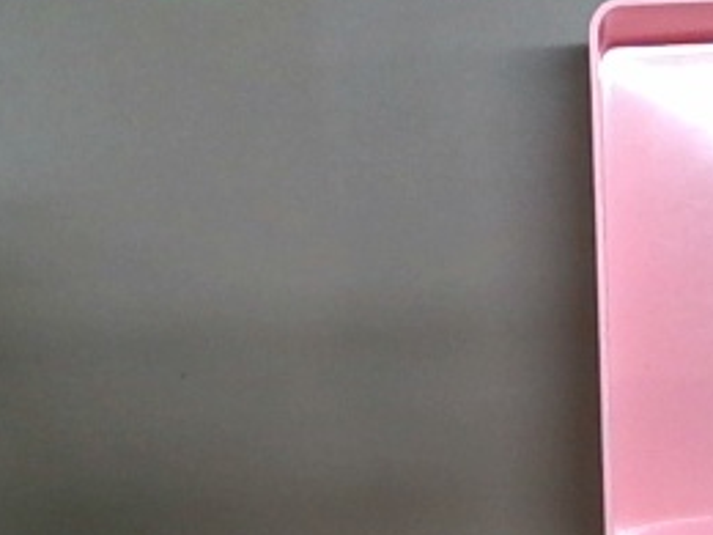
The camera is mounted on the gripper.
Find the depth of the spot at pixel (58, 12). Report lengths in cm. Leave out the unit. 62.4
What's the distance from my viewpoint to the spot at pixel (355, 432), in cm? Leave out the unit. 62.3
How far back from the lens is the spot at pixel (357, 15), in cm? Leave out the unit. 59.7
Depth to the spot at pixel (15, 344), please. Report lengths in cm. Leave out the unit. 65.1
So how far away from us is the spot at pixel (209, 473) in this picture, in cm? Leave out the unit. 64.1
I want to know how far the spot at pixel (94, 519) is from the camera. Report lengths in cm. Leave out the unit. 65.7
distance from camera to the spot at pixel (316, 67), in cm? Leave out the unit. 60.3
